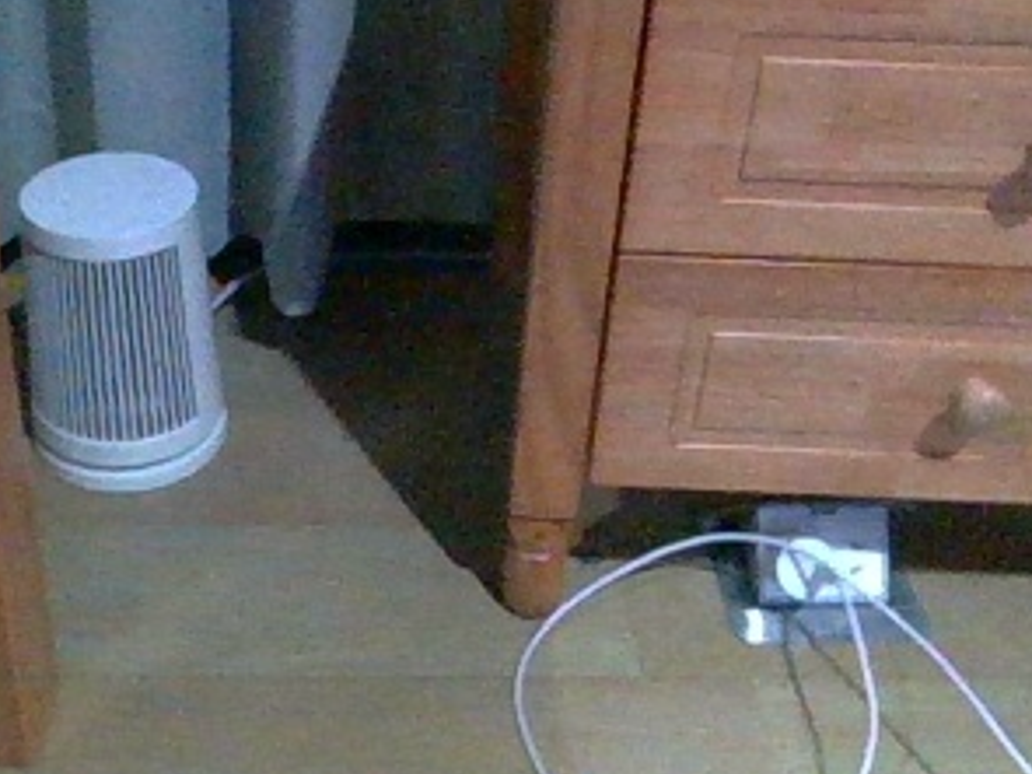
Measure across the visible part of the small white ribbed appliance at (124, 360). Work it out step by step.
True size ≈ 23.3 cm
Edge pixels: (113, 151), (132, 493)
Size in the image = √((132 − 113)² + (493 − 151)²) = 343 px
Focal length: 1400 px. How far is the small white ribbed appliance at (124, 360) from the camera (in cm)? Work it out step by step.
Depth = focal length × true size / size in the image = 1400 × 23.3 / 343 = 95.1 cm
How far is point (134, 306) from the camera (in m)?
0.890
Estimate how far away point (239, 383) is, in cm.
107.3
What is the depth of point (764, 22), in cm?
61.5
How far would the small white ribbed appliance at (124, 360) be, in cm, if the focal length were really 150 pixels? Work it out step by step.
Depth = focal length × true size / size in the image = 150 × 23.3 / 343 = 10.2 cm
